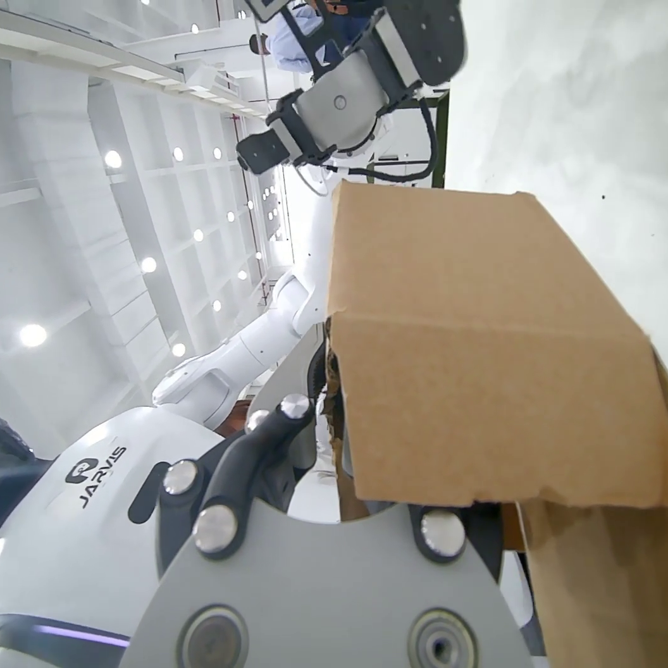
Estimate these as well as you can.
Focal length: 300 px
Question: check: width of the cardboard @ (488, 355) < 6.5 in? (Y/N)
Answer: Y

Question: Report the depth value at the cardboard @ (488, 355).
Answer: Around 6.2 cm

